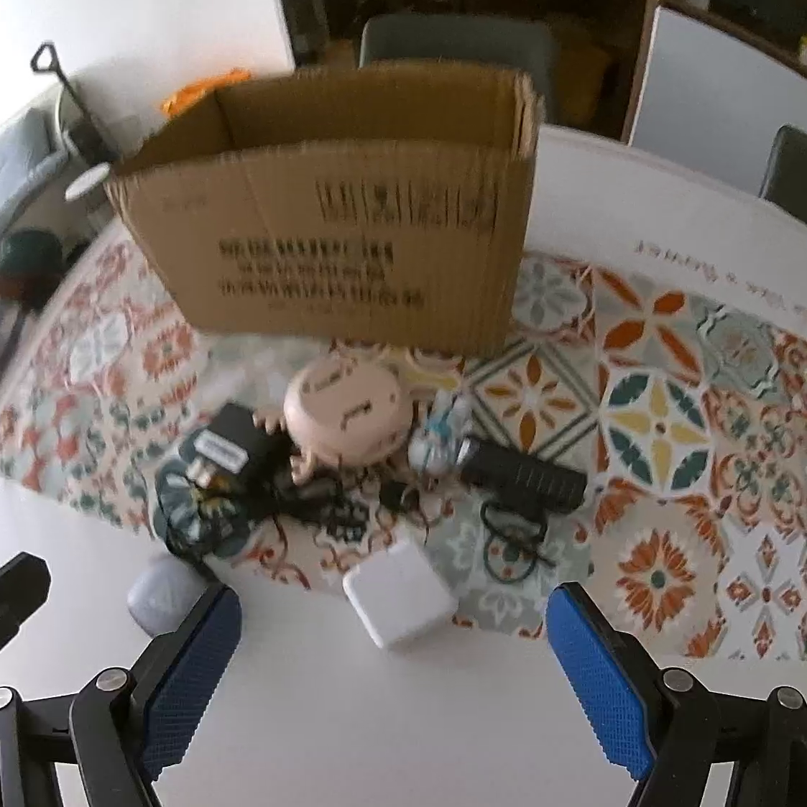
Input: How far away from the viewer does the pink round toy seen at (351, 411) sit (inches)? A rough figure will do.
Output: 9
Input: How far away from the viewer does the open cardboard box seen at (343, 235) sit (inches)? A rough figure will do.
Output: 8
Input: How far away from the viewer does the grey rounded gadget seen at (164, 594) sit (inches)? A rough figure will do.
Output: 8
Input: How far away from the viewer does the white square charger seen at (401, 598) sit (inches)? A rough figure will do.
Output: 8
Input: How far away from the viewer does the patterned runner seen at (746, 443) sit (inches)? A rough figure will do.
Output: 10
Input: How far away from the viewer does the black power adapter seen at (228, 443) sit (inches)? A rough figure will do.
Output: 9
